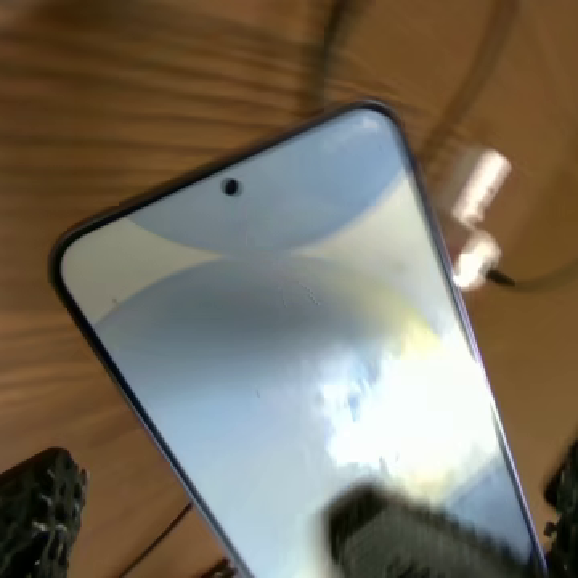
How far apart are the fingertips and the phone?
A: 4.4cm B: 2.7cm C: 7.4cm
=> B: 2.7cm
